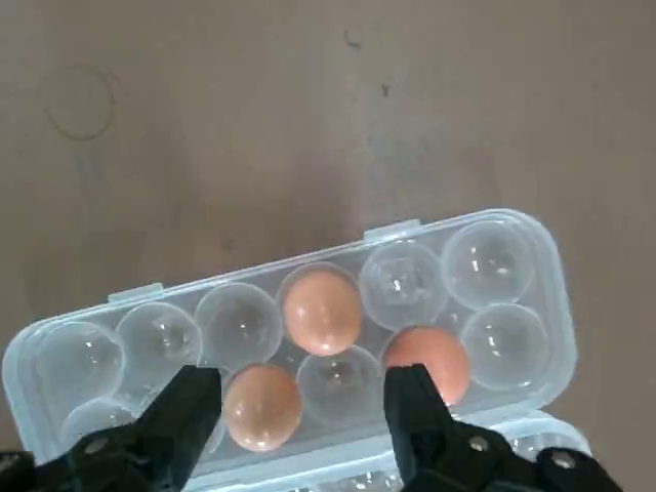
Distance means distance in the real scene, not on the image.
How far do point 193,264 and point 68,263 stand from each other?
80mm

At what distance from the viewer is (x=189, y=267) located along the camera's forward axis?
9.77 inches

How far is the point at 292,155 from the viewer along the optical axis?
0.795 feet

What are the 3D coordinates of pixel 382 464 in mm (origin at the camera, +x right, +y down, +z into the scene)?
(29, 122, 224)

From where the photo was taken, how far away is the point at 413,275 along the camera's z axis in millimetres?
227

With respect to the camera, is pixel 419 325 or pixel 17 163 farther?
pixel 17 163

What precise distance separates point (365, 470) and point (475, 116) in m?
0.22

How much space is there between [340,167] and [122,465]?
191 mm

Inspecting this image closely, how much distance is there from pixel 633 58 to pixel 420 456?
268 millimetres

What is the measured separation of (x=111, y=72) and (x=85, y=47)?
0.02 m

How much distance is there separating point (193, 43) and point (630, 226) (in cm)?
29.0

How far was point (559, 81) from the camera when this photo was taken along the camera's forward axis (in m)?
0.24

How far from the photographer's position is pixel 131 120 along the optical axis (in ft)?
0.79

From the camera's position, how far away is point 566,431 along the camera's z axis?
0.22 meters

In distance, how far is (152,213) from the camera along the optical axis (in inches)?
9.68

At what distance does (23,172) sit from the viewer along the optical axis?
9.64 inches

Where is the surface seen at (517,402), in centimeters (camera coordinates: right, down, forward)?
(10.4, 8.5, 22.0)

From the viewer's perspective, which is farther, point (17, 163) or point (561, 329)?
point (17, 163)

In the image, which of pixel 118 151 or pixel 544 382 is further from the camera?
pixel 118 151

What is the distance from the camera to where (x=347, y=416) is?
0.23 meters

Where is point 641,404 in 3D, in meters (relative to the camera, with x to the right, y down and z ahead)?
(0.196, 0.098, 0.249)
